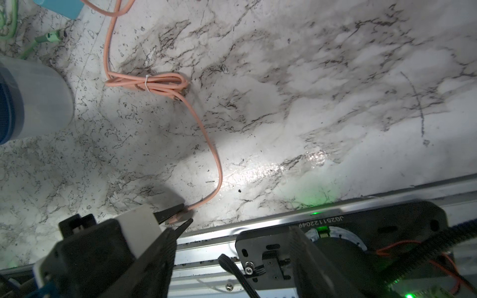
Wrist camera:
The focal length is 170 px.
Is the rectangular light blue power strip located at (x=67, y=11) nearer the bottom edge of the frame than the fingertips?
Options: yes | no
no
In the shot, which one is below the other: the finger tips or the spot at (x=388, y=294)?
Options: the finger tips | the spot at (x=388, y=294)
the spot at (x=388, y=294)
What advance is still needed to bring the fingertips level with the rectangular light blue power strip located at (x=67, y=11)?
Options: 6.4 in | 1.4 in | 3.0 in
6.4 in
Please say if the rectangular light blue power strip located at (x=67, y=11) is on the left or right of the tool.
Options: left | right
left
